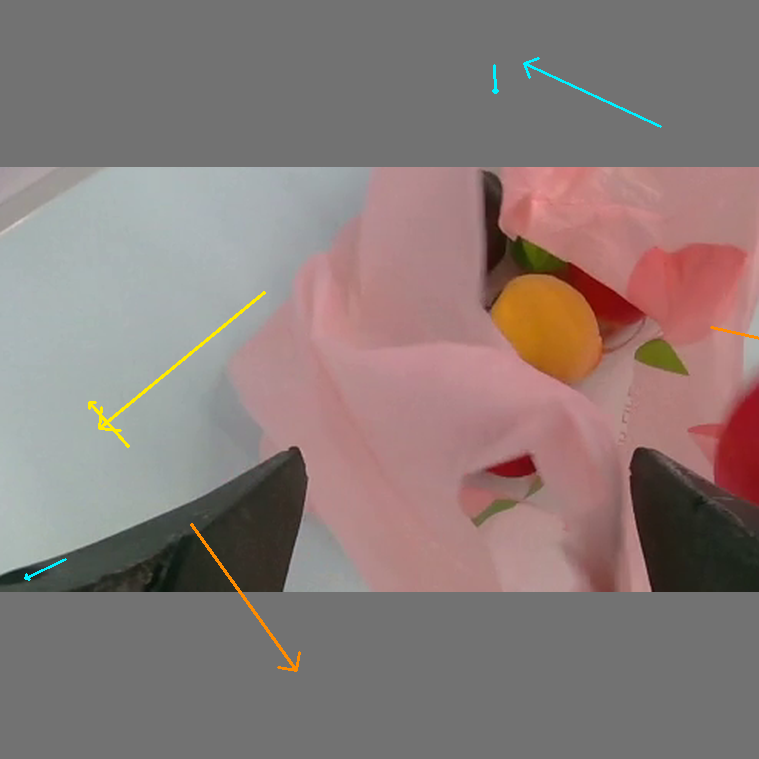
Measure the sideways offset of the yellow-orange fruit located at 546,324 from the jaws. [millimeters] right by 53 mm
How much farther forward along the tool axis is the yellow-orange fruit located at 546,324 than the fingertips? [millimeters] about 193 mm
